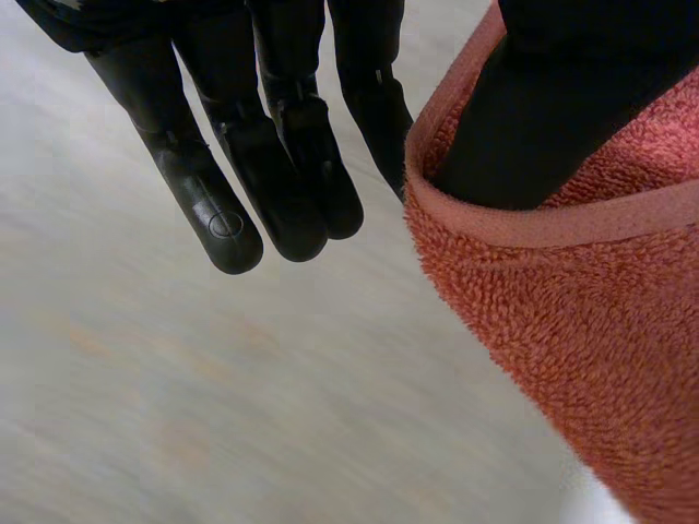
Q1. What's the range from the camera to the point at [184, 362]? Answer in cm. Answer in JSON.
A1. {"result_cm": 49.3}

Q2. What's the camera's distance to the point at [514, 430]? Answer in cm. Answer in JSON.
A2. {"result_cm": 46.6}

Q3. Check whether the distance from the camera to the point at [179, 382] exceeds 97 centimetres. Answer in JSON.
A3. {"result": false}

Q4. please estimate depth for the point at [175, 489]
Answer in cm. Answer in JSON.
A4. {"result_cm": 46.4}

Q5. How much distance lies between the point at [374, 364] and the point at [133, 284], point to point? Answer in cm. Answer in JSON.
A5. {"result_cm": 30.3}

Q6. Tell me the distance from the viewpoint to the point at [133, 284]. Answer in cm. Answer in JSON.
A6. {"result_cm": 51.6}

